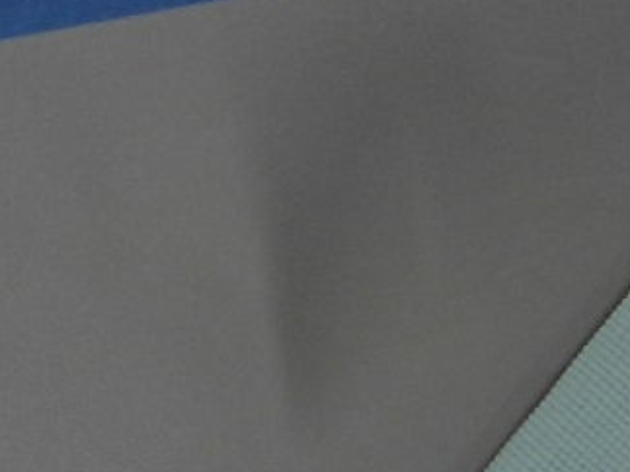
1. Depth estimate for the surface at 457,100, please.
201 millimetres
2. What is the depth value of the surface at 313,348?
202 millimetres
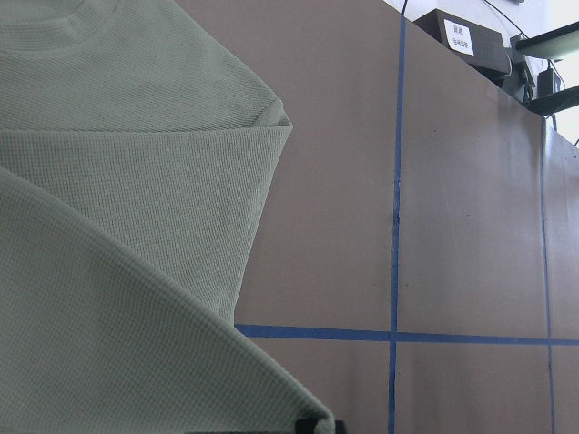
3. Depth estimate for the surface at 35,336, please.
215 millimetres
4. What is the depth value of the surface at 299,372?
373 millimetres
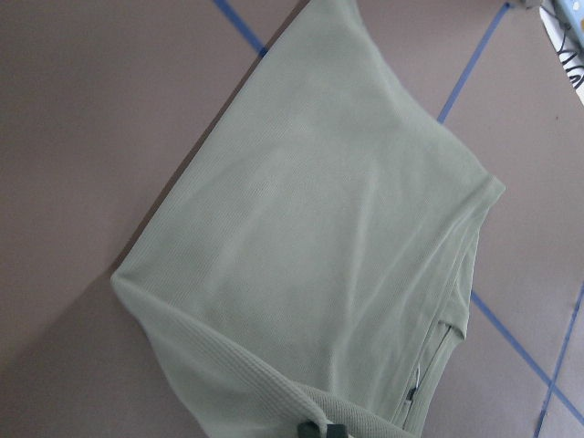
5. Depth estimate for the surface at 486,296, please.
522 millimetres
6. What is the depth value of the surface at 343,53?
409 millimetres
